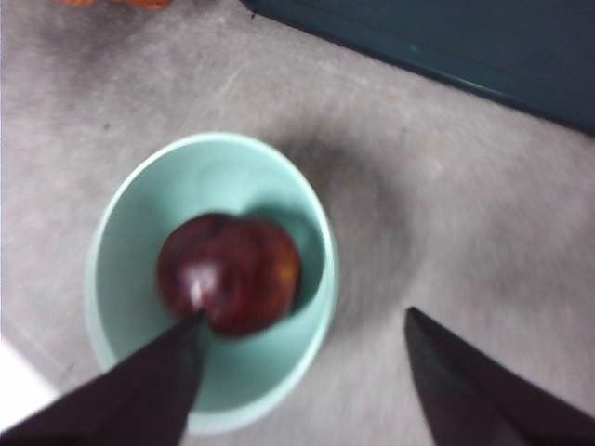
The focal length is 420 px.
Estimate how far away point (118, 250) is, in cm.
20.1
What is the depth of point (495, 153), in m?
0.193
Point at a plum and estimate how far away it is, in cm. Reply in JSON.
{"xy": [229, 272], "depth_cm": 17.2}
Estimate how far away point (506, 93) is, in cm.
19.0
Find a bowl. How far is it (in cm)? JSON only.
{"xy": [120, 242], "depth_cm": 20.1}
